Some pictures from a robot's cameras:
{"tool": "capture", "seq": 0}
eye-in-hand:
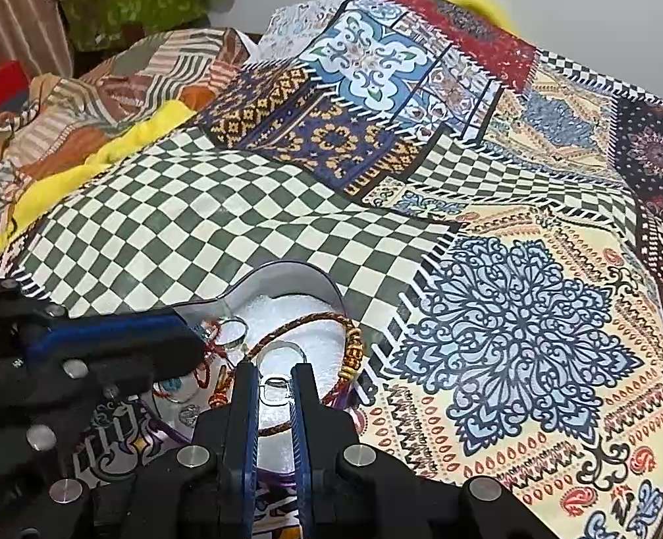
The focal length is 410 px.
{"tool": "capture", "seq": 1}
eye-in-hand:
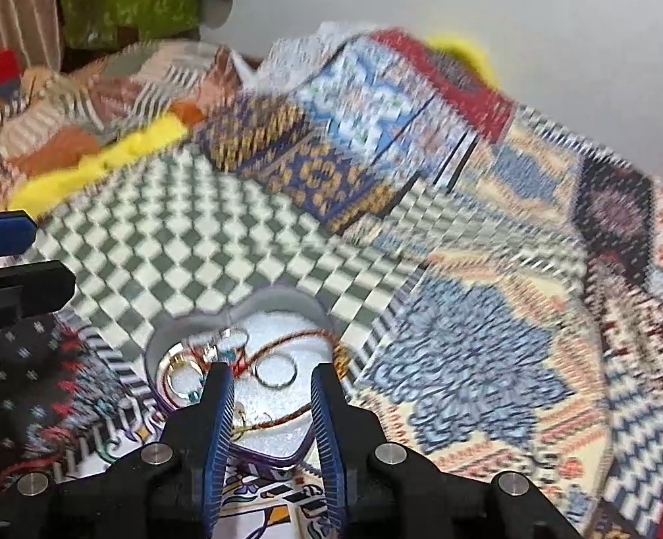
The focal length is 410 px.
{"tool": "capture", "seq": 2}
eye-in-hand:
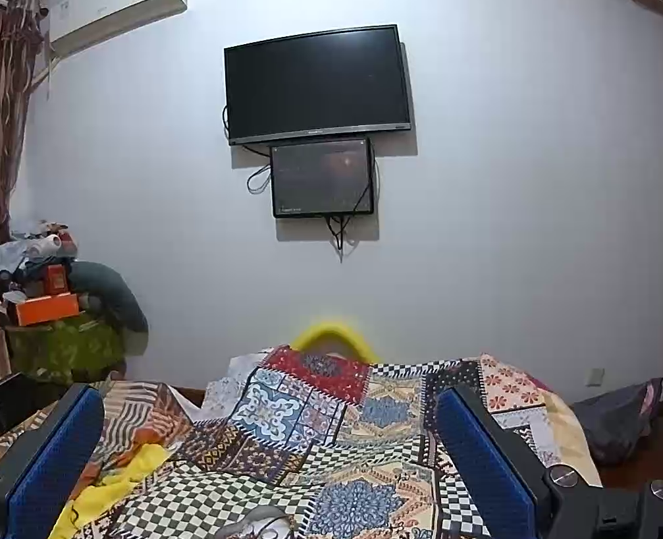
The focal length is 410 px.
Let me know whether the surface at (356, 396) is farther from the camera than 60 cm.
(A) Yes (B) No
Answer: (A) Yes
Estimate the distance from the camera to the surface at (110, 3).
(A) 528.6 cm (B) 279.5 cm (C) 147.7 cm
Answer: (C) 147.7 cm
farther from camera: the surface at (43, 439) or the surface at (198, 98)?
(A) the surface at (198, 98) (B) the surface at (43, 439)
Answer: (A) the surface at (198, 98)
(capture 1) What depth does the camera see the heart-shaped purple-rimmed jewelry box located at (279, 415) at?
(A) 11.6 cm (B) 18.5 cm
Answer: (B) 18.5 cm
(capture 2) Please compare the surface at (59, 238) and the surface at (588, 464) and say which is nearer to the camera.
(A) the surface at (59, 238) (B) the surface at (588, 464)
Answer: (B) the surface at (588, 464)
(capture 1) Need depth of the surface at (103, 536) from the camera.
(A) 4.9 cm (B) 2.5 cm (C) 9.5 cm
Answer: (A) 4.9 cm
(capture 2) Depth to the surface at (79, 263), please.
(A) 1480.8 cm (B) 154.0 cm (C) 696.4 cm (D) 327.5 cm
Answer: (B) 154.0 cm
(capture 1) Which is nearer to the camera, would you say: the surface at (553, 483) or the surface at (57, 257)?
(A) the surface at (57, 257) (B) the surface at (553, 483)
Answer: (B) the surface at (553, 483)
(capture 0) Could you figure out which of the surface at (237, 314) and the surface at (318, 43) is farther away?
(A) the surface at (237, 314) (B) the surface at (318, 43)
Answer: (B) the surface at (318, 43)
